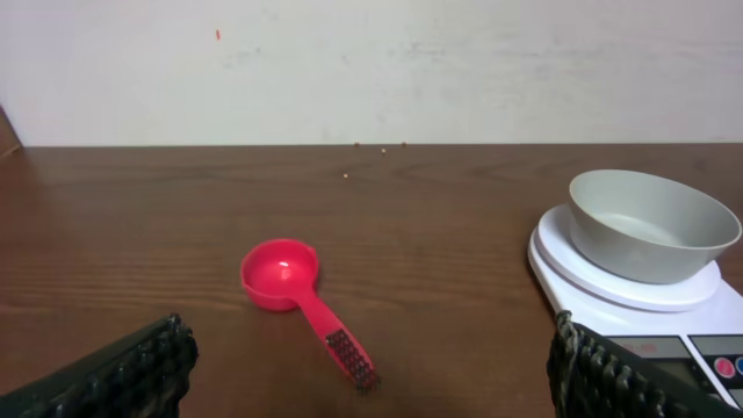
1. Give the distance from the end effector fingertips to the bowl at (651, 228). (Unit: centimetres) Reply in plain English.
Straight-line range from the fingertips to the bowl at (651, 228): 35.8 centimeters.
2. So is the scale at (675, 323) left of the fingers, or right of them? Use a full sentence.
From the hand's current position, the scale at (675, 323) is to the right.
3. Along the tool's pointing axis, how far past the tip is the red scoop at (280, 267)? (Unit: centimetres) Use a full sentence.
To be level with the red scoop at (280, 267), the gripper must still advance 21.5 centimeters.
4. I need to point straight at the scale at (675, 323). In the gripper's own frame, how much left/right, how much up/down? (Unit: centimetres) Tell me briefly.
Shift 22.5 centimeters right and 12.7 centimeters down.
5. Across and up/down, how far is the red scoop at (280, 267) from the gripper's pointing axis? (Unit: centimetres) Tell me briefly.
It's 8.6 centimeters left and 12.7 centimeters down.
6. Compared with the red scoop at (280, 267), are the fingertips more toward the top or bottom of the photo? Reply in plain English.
The fingertips are closer to the bottom edge than the red scoop at (280, 267).
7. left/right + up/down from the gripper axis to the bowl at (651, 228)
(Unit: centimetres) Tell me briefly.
Move the gripper 25.6 centimeters right and 9.5 centimeters down.
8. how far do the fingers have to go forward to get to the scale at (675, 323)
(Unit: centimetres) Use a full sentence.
The approach-axis offset between the TCP and the scale at (675, 323) is 14.2 centimeters.
